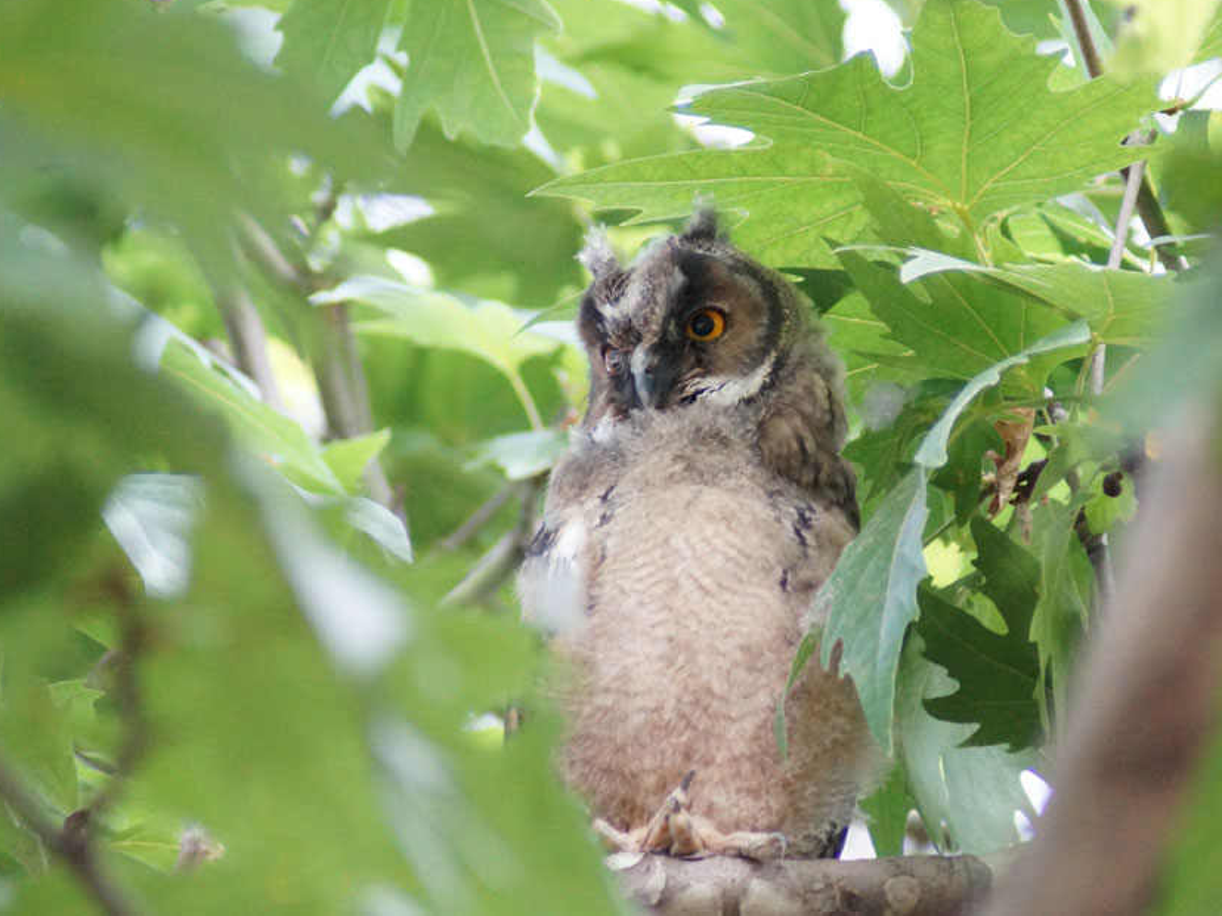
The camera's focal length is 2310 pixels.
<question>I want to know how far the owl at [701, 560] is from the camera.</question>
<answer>Depth: 103.0 centimetres.</answer>
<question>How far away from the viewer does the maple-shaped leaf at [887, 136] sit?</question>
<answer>Approximately 91.7 centimetres.</answer>
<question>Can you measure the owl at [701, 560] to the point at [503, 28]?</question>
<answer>26.5 centimetres or so.</answer>
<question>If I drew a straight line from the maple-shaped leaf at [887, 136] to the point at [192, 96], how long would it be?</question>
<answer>Around 44.0 centimetres.</answer>
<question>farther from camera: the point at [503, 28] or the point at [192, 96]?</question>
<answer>The point at [503, 28].</answer>
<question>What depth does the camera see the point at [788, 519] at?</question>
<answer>I'd say 106.7 centimetres.</answer>
